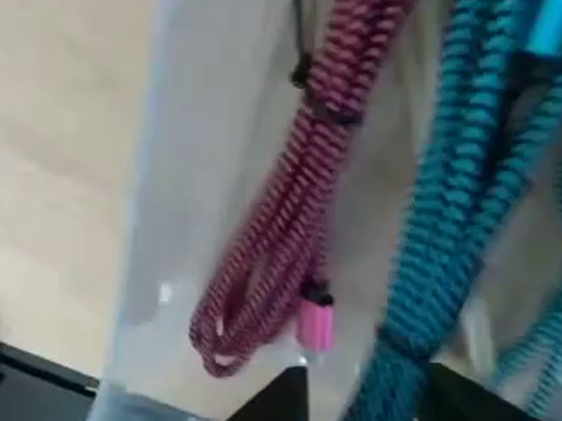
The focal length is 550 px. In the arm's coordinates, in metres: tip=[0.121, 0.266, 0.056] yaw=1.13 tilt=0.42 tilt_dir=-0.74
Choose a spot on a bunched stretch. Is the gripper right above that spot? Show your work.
Bunched stretch: pixel (389, 365)
Where the gripper would land: (361, 386)
Gap right in the image ≈ 0.004 m
Gap up in the image ≈ 0.005 m
Image right, in the arm's axes = (cos(yaw), sin(yaw)) = (cos(1.13), sin(1.13)) = (0.427, 0.904)
Image up, in the arm's axes = (-sin(yaw), cos(yaw)) = (-0.904, 0.427)
Move = gap right × image right + gap up × image up = 0.004 × (0.427, 0.904) + 0.005 × (-0.904, 0.427) = (-0.003, 0.006) m
New position = tip + move = (0.121, 0.266) + (-0.003, 0.006) = (0.118, 0.272) m
Length of the move = √((-0.003)² + 0.006²) = 0.007 m
Lined up (within 0.02 m)? 0.007 < 0.02, so yes
